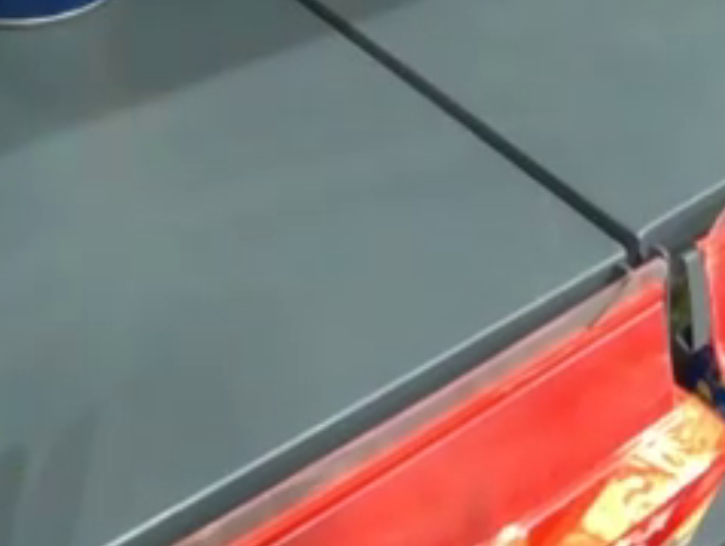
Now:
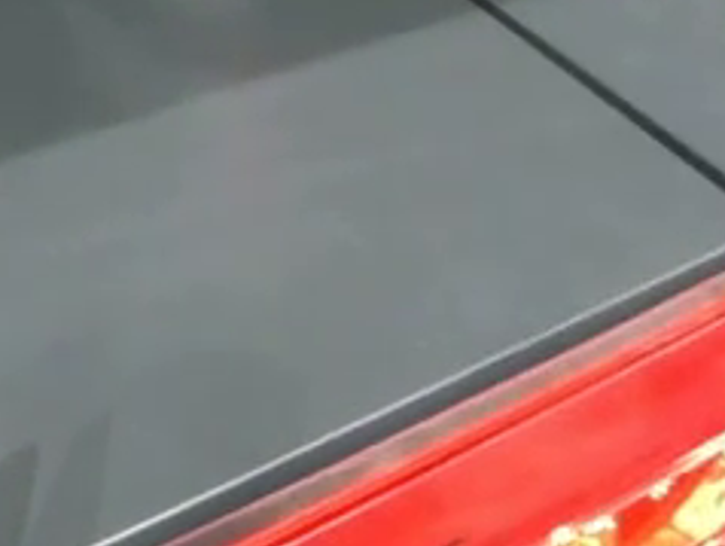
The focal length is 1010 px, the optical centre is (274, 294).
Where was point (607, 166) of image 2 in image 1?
[464, 194]
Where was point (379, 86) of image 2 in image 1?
[228, 121]
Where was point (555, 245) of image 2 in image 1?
[409, 284]
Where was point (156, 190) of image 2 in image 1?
out of view
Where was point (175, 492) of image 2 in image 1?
out of view
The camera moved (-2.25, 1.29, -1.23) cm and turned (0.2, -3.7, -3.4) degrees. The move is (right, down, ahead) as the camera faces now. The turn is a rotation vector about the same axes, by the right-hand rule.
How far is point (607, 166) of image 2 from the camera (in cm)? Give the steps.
Same point in image 1: (464, 194)
Lens distortion: small
Corrected for the turn = (464, 194) rotated by (-0.2, 3.7, 3.4) degrees = (538, 210)
Disparity in x = 538 - 607 = -69 px
Pixels from centre = 538 - 274 = 264 px
Depth = (focal length · move right - pixels from centre · move ahead) / disparity = (1010 · (-2.25) - 264 · (-1.23)) / (-69) = (-2272.5 - (-324.72)) / (-69) = -1947.78 / (-69) = 28.2 cm
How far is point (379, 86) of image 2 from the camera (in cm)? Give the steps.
Same point in image 1: (228, 121)
Lens distortion: small
Corrected for the turn = (228, 121) rotated by (-0.2, 3.7, 3.4) degrees = (303, 124)
Disparity in x = 303 - 379 = -76 px
Pixels from centre = 303 - 274 = 29 px
Depth = (focal length · move right - pixels from centre · move ahead) / disparity = (1010 · (-2.25) - 29 · (-1.23)) / (-76) = (-2272.5 - (-35.67)) / (-76) = -2236.83 / (-76) = 29.4 cm
